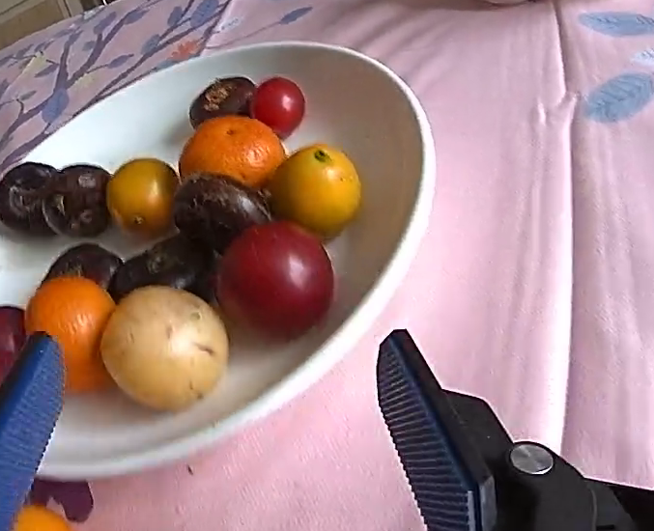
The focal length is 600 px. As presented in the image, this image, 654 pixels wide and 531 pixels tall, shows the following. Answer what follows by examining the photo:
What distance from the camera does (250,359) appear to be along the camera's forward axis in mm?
214

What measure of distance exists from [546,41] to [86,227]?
259mm

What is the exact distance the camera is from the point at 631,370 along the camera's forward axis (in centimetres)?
16.6

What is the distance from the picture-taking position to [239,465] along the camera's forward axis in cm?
19.6

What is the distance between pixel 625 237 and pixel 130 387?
0.588 feet

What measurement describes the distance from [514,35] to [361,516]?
256 mm

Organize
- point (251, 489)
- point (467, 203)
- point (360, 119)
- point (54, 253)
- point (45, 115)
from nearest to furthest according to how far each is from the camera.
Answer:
point (251, 489)
point (467, 203)
point (360, 119)
point (54, 253)
point (45, 115)

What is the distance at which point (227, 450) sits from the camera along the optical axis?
0.660 feet

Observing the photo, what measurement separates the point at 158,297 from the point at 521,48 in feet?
0.74

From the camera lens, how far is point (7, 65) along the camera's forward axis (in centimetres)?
56.9

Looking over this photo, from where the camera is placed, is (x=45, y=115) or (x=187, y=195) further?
(x=45, y=115)

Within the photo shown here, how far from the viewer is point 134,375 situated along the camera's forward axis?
0.19 metres

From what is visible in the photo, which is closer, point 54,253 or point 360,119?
point 360,119

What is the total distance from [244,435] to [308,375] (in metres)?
0.05

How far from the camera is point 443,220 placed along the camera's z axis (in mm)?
236

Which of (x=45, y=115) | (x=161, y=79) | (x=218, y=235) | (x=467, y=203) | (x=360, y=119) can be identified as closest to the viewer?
(x=218, y=235)

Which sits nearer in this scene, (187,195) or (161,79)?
(187,195)

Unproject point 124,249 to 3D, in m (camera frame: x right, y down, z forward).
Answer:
(-0.099, -0.007, 0.282)

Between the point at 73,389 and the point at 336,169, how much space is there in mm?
128

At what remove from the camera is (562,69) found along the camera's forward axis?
268mm

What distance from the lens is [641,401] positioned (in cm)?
15.9

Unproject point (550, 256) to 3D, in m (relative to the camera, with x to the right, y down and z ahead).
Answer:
(0.081, -0.002, 0.206)

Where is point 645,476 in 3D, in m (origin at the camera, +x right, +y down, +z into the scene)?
(0.092, 0.061, 0.144)
